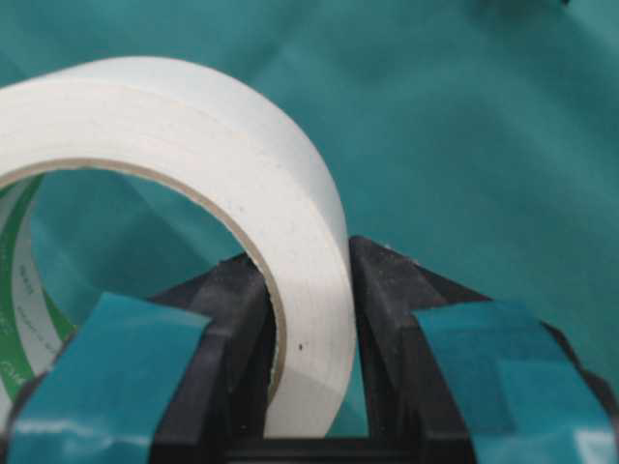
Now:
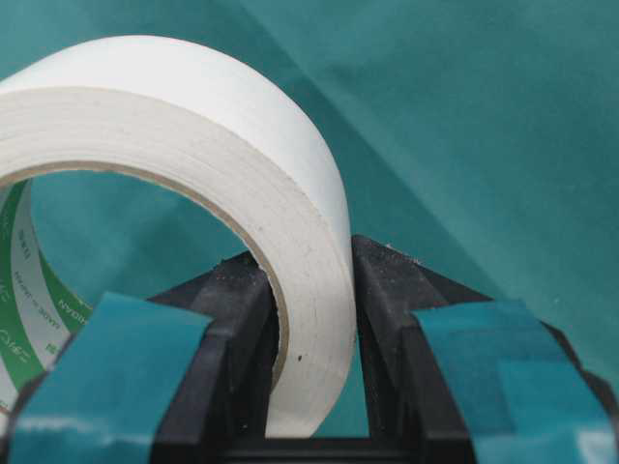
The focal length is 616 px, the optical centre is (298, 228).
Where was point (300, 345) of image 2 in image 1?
moved
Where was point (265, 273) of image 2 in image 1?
moved
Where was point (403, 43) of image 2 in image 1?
hidden
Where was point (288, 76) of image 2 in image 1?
[94, 214]
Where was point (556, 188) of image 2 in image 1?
hidden
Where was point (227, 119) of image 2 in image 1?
moved
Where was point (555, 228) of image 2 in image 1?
hidden
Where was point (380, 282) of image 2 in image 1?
on the gripper
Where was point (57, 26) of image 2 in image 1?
out of view
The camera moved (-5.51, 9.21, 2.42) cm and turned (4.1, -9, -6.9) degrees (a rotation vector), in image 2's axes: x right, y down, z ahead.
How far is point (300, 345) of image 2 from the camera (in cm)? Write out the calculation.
In image 1: it moved, so can't triangulate
Depth ≈ 13.3 cm
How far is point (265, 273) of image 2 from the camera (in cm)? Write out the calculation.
In image 1: it moved, so can't triangulate
Depth ≈ 12.4 cm
